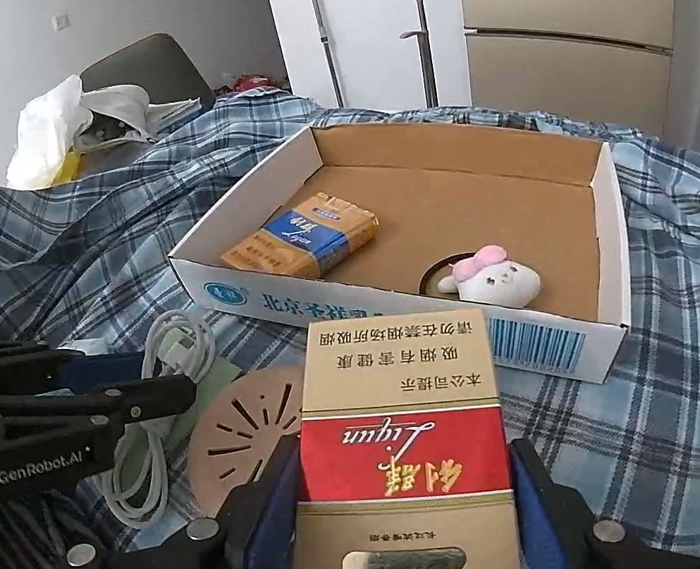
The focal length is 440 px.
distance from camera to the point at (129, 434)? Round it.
8 inches
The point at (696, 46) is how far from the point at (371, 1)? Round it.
47 inches
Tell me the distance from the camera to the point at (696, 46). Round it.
38 inches
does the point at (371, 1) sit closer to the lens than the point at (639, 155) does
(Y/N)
N
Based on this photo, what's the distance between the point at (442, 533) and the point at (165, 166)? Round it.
18 inches
